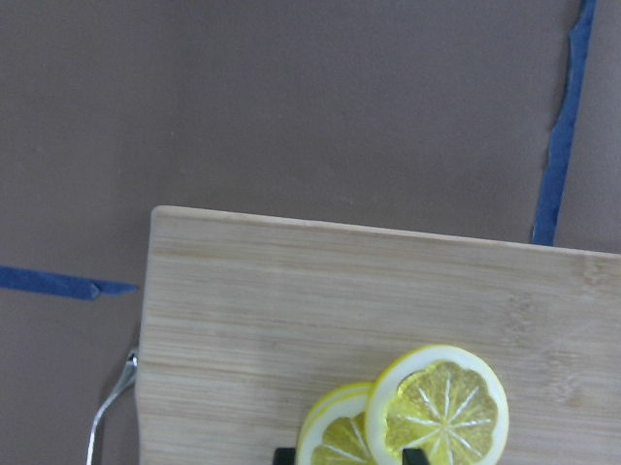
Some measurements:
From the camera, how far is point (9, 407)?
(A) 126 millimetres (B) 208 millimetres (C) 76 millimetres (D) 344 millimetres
B
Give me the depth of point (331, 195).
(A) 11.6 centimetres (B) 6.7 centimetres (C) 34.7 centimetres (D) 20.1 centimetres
D
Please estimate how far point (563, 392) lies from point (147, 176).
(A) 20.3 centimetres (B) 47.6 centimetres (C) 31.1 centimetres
A
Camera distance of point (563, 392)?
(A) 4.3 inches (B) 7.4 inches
B
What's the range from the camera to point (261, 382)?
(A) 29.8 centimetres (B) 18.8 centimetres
B
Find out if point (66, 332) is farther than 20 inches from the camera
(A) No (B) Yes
A
